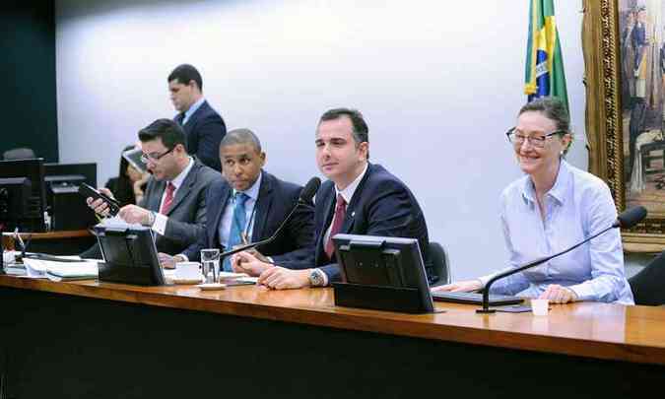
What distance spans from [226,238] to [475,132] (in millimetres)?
1785

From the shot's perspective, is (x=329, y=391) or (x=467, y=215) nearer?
(x=329, y=391)

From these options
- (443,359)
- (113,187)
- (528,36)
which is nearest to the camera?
(443,359)

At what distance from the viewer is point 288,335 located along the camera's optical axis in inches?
118

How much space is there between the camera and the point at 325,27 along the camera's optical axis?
6.50 meters

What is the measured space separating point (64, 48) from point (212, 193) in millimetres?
4429

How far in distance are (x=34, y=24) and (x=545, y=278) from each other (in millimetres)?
6311

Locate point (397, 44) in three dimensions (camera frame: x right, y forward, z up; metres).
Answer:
(0.39, 6.06, 0.93)

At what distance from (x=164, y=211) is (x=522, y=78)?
2.05m

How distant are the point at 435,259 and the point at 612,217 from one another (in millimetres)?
826

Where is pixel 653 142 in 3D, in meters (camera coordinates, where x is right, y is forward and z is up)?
(1.52, 4.80, 0.27)

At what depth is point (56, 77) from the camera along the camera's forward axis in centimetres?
869

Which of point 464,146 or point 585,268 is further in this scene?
point 464,146

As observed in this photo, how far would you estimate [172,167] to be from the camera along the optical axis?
196 inches

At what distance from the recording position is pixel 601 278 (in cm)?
316

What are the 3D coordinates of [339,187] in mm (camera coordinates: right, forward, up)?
(26, 3803, 44)

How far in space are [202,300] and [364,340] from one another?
2.24 ft

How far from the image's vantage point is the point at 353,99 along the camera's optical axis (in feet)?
20.8

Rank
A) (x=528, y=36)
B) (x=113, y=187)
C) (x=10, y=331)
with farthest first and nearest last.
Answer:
1. (x=113, y=187)
2. (x=528, y=36)
3. (x=10, y=331)

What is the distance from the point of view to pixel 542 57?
4.96m

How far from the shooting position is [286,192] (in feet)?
14.8

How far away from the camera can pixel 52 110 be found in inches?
342

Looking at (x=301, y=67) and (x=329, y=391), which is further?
(x=301, y=67)
